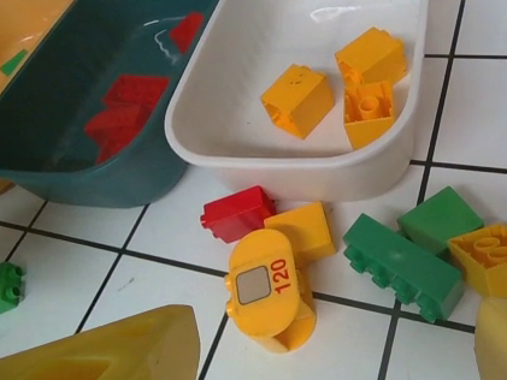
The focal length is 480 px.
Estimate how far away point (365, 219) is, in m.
0.27
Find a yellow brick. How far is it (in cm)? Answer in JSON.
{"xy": [505, 265], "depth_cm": 21.4}
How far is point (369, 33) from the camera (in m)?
0.35
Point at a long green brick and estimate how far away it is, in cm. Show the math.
Position in the image: (422, 279)
Edge pixels: (348, 231), (456, 304)
Size in pixels = sqrt((456 - 348)^2 + (304 - 231)^2) = 130 px
Actual size: about 6.7 cm
Depth = focal length * actual size / size in pixels = 480 * 6.7 / 130 = 24.7 cm
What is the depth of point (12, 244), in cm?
37.0
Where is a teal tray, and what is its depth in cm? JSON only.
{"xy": [30, 142], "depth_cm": 39.1}
